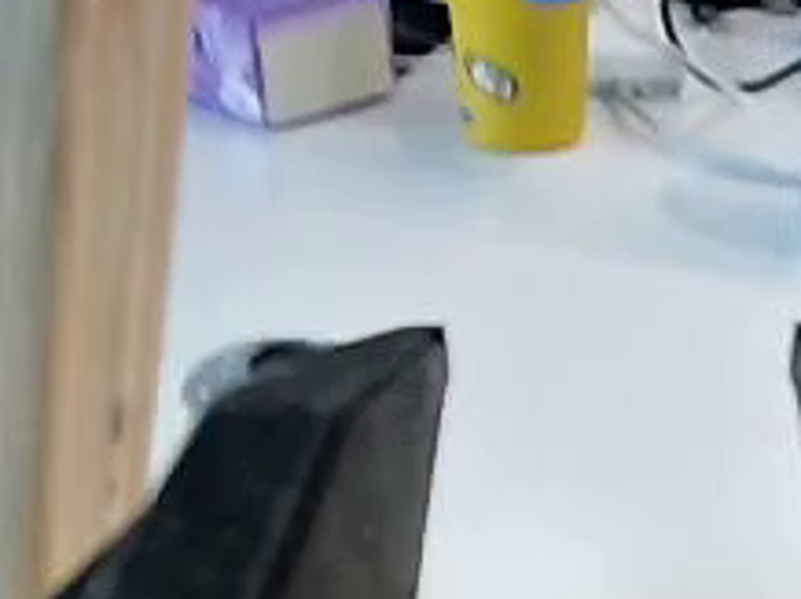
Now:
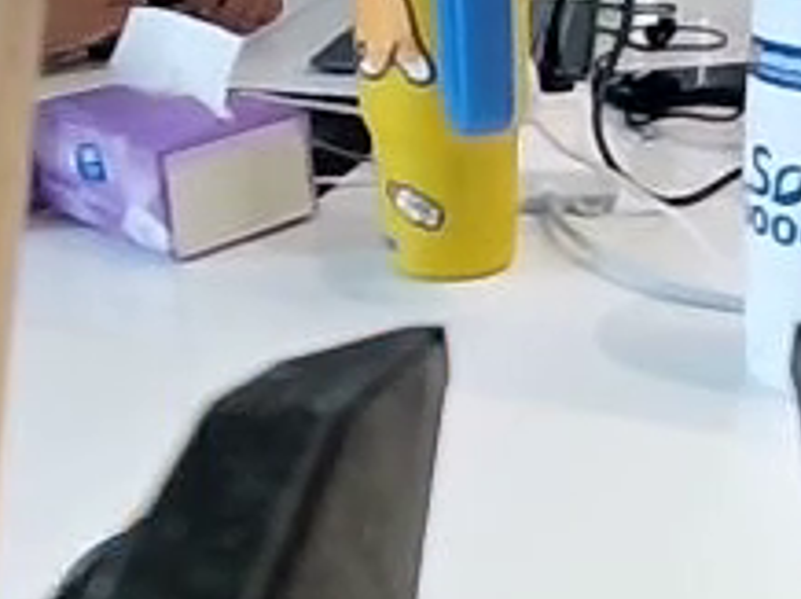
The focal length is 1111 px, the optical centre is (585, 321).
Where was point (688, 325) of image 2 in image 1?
[747, 197]
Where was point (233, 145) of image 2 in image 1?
[320, 18]
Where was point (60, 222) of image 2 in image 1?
hidden
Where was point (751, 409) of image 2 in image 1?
out of view
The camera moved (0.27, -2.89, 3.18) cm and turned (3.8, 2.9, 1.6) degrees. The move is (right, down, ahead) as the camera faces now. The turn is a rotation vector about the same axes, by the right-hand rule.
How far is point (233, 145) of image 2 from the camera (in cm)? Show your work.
Match in image 1: (320, 18)
Lens distortion: small
With the camera's turn undone = (320, 18) rotated by (-3.8, -2.9, -1.6) degrees = (257, 101)
Parallax in y = 101 − 145 = -44 px
Pixels from centre = 101 − 321 = -220 px
Depth = (focal length × move down − pixels from centre × move ahead) ÷ parallax = (1111 × (-2.89) − (-220) × 3.18) ÷ (-44) = (-3210.79 − (-699.6)) ÷ (-44) = -2511.19 ÷ (-44) = 57.1 cm
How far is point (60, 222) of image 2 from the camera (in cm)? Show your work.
Match in image 1: hidden, so can't triangulate
Estimated depth ≈ 62.5 cm
